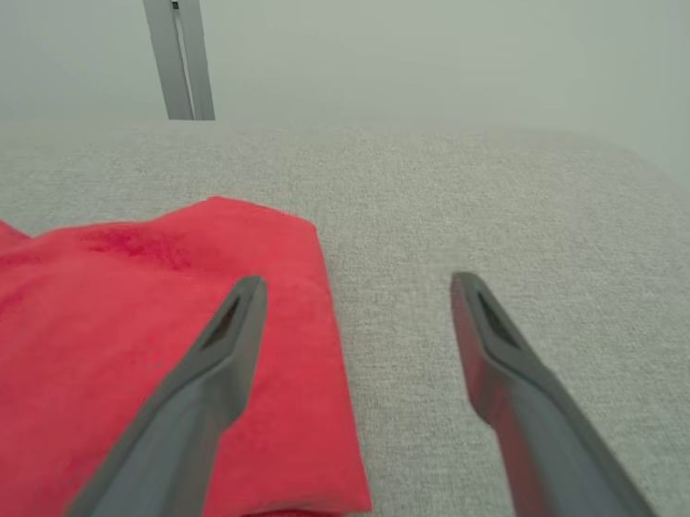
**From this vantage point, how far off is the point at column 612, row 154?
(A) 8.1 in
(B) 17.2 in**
B

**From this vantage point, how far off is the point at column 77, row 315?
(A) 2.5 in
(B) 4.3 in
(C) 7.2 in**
C

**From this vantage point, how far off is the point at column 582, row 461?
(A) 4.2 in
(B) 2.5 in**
B

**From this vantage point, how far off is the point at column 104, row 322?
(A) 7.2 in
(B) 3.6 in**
A

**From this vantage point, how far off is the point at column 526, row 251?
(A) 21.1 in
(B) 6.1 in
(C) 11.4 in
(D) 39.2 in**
C

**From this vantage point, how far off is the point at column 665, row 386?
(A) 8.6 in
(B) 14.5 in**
A

